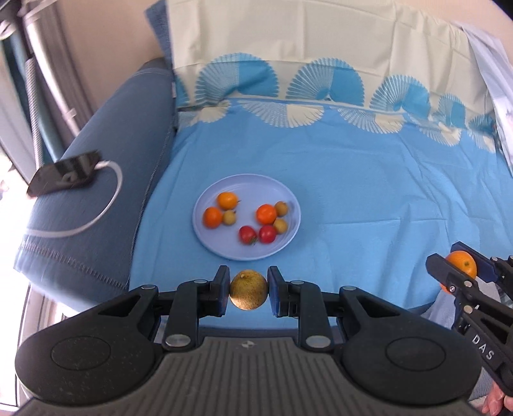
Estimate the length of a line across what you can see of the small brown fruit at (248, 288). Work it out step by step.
Physical size ≈ 2.5 cm
Edges: (248, 269), (248, 310)
Size in pixels = 310 - 269 = 41 px
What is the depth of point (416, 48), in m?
0.49
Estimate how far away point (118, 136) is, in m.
0.39
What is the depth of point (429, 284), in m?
0.33
